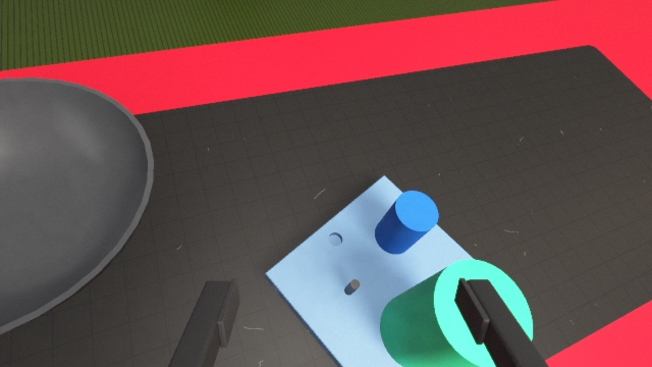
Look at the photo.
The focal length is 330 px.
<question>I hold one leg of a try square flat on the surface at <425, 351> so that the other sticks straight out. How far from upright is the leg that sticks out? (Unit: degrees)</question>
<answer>90 degrees</answer>
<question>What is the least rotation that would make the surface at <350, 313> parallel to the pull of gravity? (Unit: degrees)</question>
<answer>90 degrees</answer>
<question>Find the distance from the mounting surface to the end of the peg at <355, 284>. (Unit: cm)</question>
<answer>1.6 cm</answer>
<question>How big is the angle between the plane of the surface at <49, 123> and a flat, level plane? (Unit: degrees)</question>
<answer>50 degrees</answer>
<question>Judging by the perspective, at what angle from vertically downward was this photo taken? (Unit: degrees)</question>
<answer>31 degrees</answer>
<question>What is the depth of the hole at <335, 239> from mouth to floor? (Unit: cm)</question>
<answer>0.4 cm</answer>
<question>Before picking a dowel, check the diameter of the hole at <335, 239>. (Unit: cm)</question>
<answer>0.9 cm</answer>
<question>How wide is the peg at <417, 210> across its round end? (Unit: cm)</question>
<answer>2.5 cm</answer>
